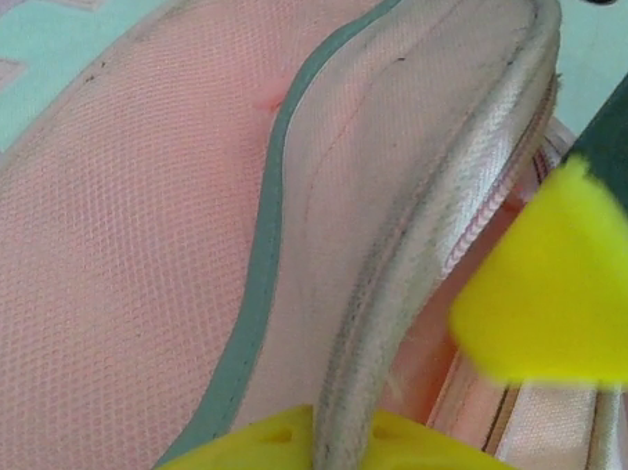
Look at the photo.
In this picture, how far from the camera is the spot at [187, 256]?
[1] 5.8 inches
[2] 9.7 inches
1
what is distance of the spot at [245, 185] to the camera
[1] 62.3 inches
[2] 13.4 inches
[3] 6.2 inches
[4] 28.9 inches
3
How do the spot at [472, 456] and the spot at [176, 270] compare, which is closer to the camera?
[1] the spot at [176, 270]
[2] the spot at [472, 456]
2
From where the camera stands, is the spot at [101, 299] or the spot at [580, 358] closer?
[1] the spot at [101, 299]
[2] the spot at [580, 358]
2
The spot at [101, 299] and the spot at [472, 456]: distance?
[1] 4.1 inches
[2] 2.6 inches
1
